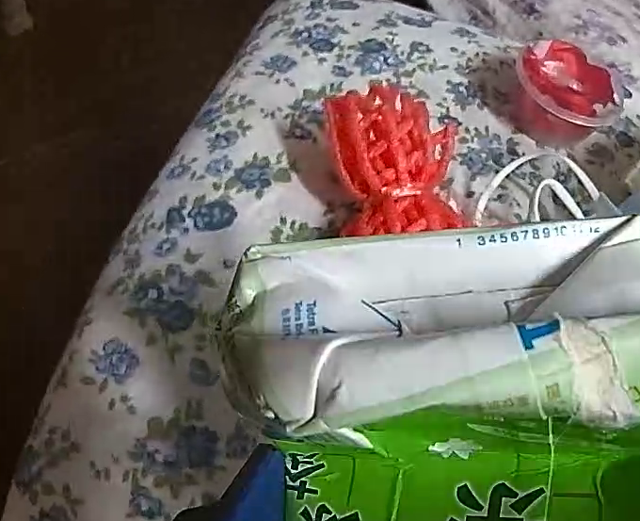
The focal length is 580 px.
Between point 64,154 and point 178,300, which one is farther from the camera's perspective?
point 64,154

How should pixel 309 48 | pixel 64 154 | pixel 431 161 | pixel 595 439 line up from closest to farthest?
pixel 595 439
pixel 431 161
pixel 309 48
pixel 64 154

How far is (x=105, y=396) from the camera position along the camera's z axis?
6.87 inches

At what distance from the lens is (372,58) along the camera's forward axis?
0.907 feet

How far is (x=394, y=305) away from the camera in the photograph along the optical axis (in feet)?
0.319

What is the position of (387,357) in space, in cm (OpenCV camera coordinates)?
(1.0, 1.5, 8.7)

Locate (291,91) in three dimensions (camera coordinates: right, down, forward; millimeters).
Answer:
(-16, -76, 258)

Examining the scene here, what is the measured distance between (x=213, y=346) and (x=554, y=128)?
17.8cm

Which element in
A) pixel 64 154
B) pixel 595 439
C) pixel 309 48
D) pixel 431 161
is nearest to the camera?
pixel 595 439

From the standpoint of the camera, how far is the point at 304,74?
10.44 inches

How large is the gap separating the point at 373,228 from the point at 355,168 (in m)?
0.023

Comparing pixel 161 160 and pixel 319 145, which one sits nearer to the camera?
pixel 319 145

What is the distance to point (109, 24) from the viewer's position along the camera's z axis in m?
1.106

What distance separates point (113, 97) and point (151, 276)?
35.97 inches

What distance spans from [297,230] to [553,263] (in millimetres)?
136

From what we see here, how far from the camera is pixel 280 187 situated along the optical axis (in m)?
0.228

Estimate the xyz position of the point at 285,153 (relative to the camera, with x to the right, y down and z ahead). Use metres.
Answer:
(-0.015, -0.044, 0.237)

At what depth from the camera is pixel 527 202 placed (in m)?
0.239

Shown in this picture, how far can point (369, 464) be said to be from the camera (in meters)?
0.102

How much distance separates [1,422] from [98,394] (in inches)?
26.06

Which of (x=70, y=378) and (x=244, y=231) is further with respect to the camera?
(x=244, y=231)

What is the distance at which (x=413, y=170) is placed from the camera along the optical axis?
0.197m
